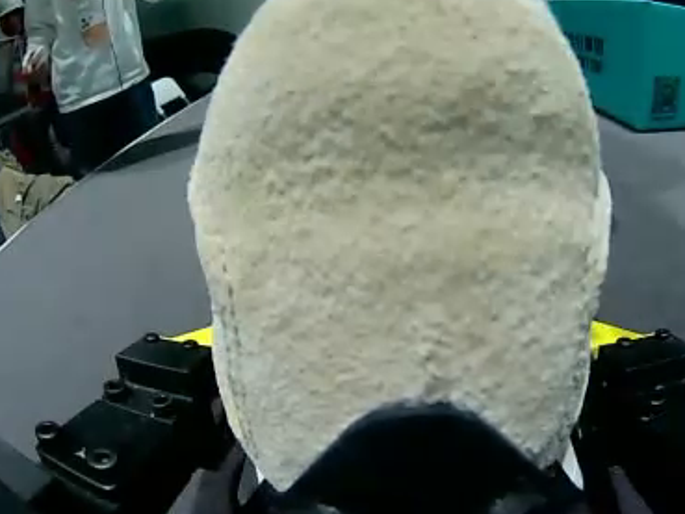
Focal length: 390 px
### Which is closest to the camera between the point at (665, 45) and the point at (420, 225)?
point at (420, 225)

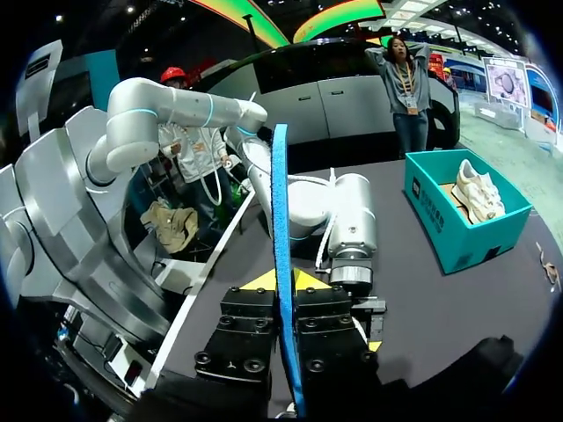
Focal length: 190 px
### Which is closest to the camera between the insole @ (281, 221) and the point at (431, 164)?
insole @ (281, 221)

